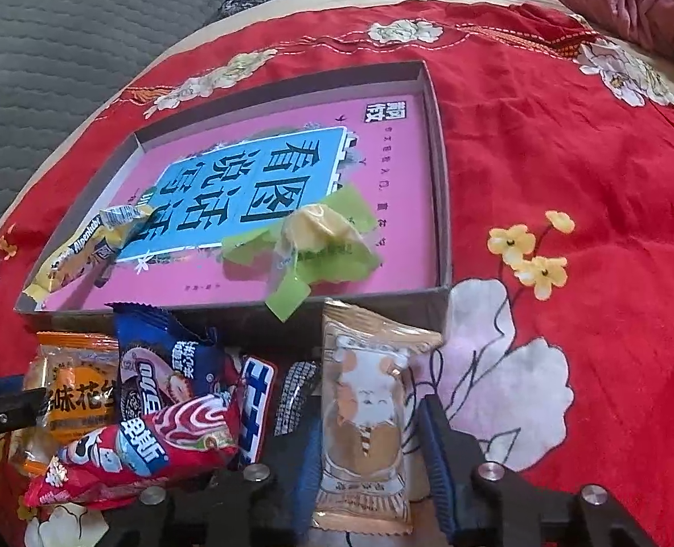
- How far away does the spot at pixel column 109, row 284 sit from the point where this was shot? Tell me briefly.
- Around 8.1 in.
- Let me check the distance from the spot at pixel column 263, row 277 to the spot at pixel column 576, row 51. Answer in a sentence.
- My estimate is 16.1 in.
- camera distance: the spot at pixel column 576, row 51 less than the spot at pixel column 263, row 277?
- No.
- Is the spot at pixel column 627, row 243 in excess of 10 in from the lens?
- No.
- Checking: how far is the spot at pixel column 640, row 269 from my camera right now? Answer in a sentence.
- The depth is 5.0 in.
